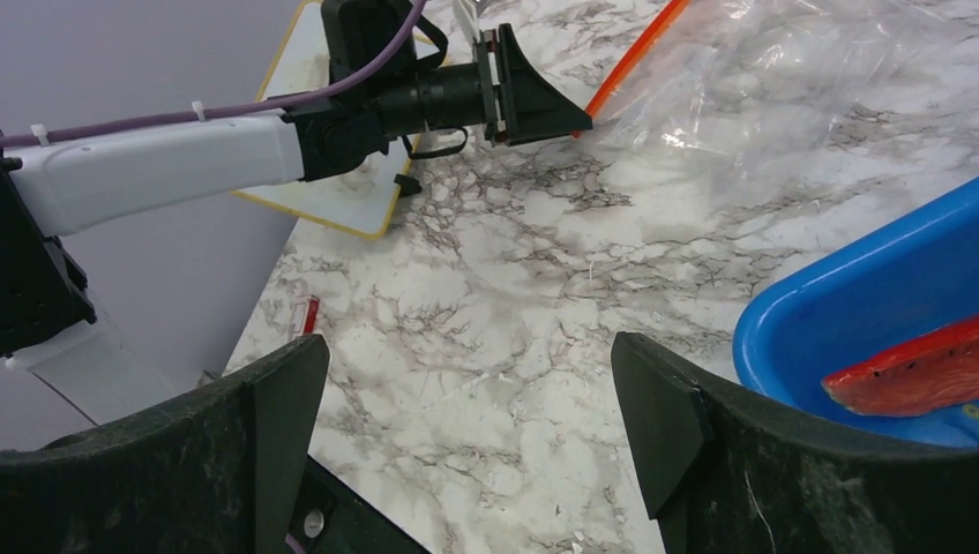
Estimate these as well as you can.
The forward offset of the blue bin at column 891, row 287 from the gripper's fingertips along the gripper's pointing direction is 85 millimeters.
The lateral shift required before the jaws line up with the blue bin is 225 millimeters to the right.
